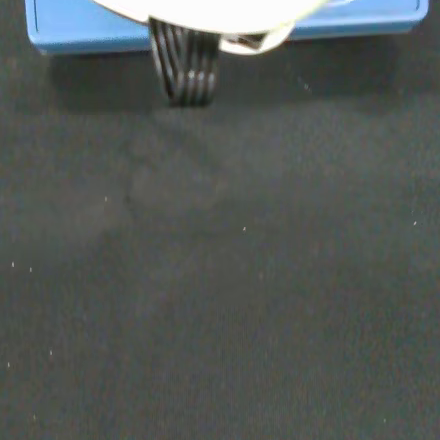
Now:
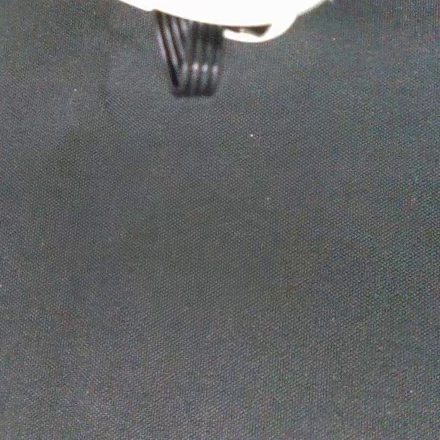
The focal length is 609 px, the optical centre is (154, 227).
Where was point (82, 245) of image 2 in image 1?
[113, 317]
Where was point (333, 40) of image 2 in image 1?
[294, 158]
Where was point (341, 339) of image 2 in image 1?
[321, 382]
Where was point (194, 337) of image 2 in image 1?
[206, 387]
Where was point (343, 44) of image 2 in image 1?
[301, 160]
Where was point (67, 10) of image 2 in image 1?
[93, 140]
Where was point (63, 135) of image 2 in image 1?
[94, 232]
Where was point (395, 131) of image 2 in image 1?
[346, 222]
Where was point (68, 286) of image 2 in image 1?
[103, 351]
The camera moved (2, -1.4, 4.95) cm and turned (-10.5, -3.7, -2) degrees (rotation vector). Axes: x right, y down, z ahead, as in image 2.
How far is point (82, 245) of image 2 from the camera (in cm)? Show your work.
Match in image 1: (113, 317)
Lens distortion: small
Without the rotation = (113, 317) rotated by (10.5, 3.7, 2) degrees = (152, 204)
Parallax in x = 152 − 82 = 70 px
Pixels from centre = 152 − 154 = -2 px
Depth = (focal length × move right − pixels from centre × move ahead) / parallax = (609 × 2 − (-2) × 4.95) / 70 = (1218 − (-9.9)) / 70 = 1227.9 / 70 = 17.5 cm
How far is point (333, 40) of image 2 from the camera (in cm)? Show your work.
Match in image 1: (294, 158)
Lens distortion: small
Without the rotation = (294, 158) rotated by (10.5, 3.7, 2) degrees = (347, 45)
Parallax in x = 347 − 333 = 14 px
Pixels from centre = 347 − 154 = 193 px
Depth = (focal length × move right − pixels from centre × move ahead) / parallax = (609 × 2 − 193 × 4.95) / 14 = (1218 − 955.35) / 14 = 262.65 / 14 = 18.8 cm
